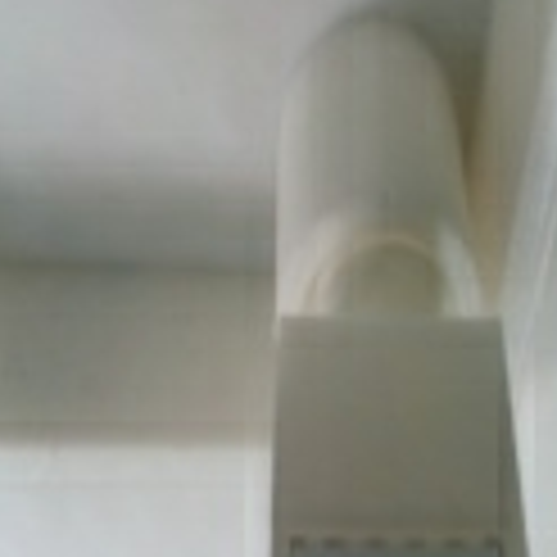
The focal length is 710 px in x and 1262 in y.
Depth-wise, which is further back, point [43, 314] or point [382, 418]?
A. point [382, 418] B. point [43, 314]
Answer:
B. point [43, 314]
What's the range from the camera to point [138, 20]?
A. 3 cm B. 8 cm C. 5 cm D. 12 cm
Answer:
D. 12 cm
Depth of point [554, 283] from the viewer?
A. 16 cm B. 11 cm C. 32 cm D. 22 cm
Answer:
B. 11 cm
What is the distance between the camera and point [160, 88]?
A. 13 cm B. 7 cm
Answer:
A. 13 cm
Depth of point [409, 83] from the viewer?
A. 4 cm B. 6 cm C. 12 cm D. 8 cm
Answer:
C. 12 cm
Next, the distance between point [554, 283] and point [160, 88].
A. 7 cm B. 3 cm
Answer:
A. 7 cm
